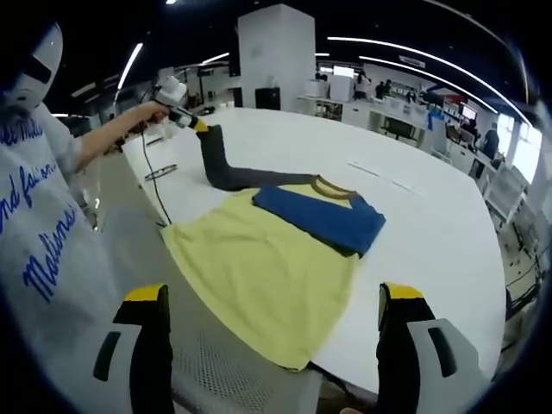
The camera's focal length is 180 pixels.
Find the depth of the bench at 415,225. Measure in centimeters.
36.3 cm
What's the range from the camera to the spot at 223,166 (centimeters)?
50.8 cm
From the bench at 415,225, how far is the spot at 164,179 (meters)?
0.795 m
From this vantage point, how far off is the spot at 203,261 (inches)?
12.3 in
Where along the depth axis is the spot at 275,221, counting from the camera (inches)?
15.6 in
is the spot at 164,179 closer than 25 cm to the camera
no
